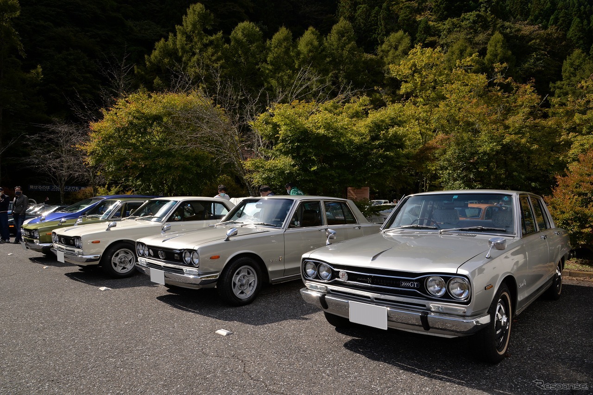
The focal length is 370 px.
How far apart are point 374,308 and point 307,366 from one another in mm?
818

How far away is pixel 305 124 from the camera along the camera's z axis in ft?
39.2

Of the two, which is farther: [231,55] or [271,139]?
[231,55]

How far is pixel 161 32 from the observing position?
3772 cm

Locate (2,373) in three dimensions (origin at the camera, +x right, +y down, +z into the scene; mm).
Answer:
(-2603, 1554, 3238)

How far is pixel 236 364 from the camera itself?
11.0 ft

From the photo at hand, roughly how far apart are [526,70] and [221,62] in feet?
103

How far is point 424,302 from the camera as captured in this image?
3004 mm

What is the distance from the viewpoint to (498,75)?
22828 millimetres

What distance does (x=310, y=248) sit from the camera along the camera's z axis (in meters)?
5.88

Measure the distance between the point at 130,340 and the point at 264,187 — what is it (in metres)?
4.97

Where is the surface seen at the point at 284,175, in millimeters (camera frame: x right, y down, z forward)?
(-394, -720, 11742)

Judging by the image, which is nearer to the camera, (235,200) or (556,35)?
(235,200)

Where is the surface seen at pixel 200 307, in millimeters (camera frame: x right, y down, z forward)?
(-1339, 1540, 5125)

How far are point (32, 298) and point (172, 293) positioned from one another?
6.78ft

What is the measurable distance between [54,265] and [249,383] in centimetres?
750

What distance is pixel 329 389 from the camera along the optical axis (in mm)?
2906

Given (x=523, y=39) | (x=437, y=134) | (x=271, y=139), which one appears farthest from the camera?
(x=523, y=39)

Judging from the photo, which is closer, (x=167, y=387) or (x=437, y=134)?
(x=167, y=387)

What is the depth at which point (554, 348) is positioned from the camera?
3607 millimetres

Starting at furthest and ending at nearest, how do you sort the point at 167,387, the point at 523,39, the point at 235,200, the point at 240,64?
1. the point at 523,39
2. the point at 240,64
3. the point at 235,200
4. the point at 167,387

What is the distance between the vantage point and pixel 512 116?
1847 centimetres

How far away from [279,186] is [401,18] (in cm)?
4115
